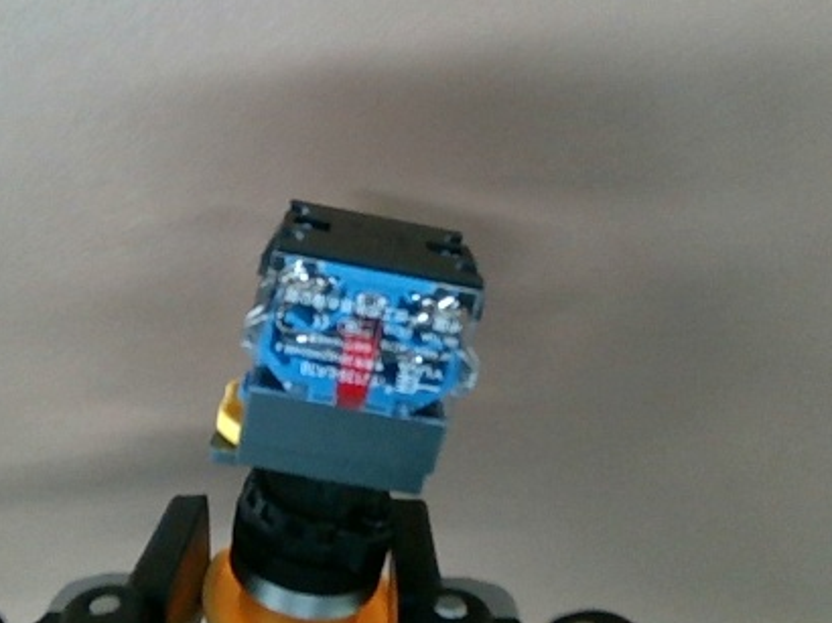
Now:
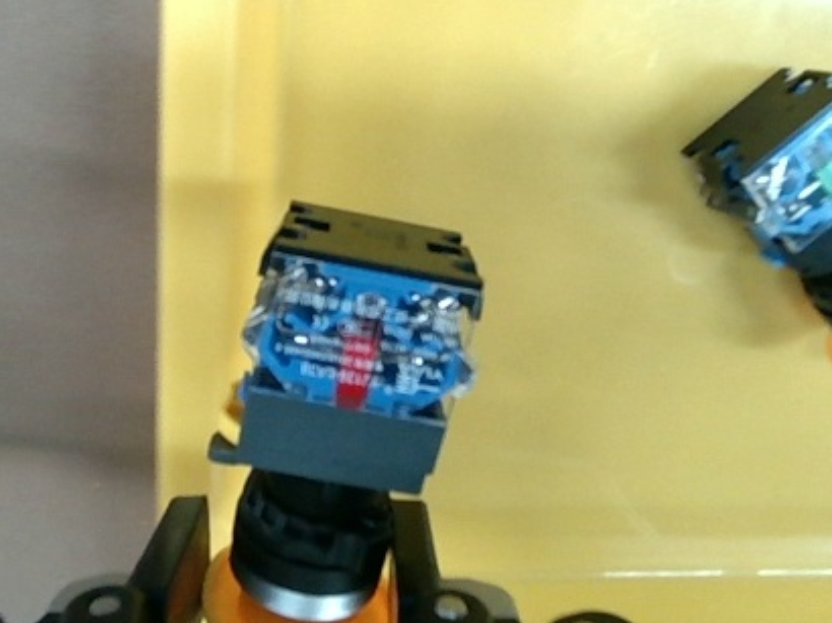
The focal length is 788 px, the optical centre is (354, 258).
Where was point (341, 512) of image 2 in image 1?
moved
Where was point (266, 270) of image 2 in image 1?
moved
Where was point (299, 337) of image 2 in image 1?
moved
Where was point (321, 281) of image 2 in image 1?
moved
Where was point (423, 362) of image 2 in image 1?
moved
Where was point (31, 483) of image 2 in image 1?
out of view
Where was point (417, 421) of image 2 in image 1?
moved
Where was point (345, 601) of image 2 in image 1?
moved
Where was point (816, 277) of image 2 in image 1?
out of view
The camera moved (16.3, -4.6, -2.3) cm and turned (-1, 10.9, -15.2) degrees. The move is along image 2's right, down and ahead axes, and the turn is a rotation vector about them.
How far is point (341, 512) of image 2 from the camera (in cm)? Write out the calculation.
Match in image 1: it moved, so can't triangulate
Depth: about 13.0 cm
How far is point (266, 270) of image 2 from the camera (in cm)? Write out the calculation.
Match in image 1: it moved, so can't triangulate
Depth: about 12.4 cm
